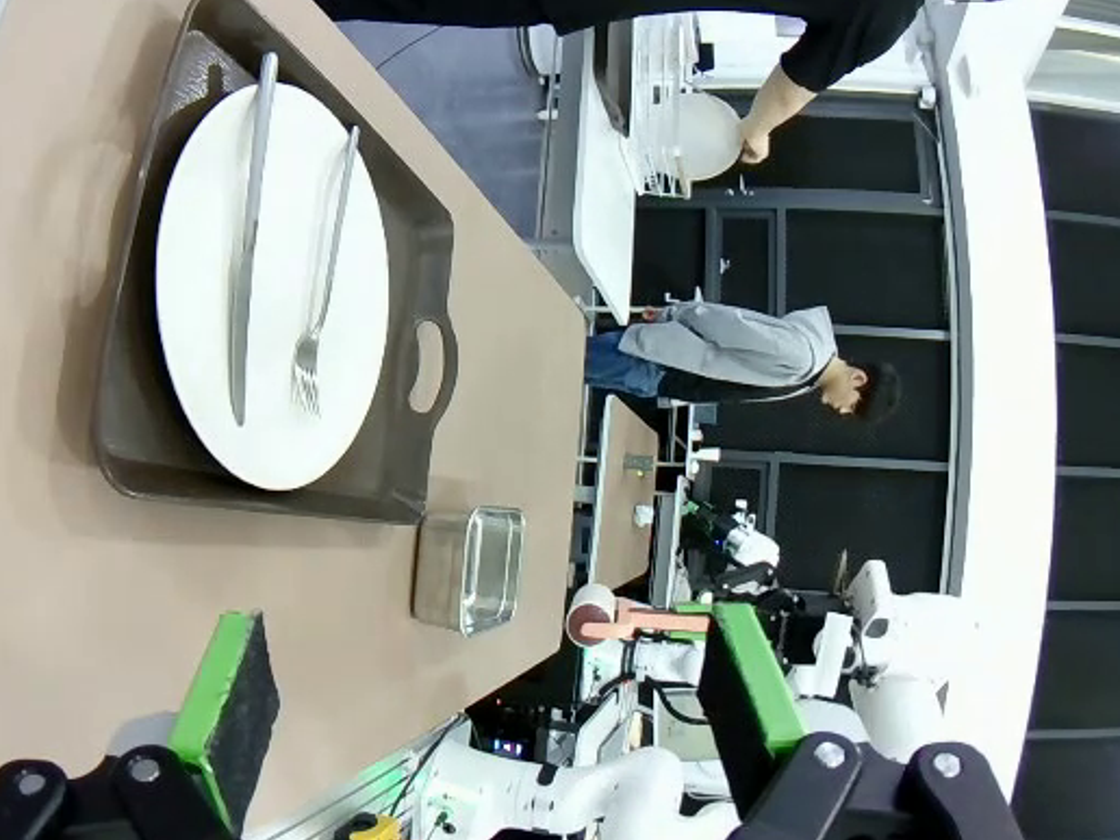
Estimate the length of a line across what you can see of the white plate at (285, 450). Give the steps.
True size ≈ 23.7 cm
Edges: (272, 109), (272, 489)
Size in the image = 489 - 109 = 380 px
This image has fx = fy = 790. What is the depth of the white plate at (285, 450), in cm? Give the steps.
Depth = focal length × true size / size in the image = 790 × 23.7 / 380 = 49.3 cm
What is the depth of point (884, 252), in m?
4.068
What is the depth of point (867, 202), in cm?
410.5
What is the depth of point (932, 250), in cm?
395.1
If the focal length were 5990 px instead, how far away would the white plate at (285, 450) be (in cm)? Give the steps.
Depth = focal length × true size / size in the image = 5990 × 23.7 / 380 = 373.6 cm
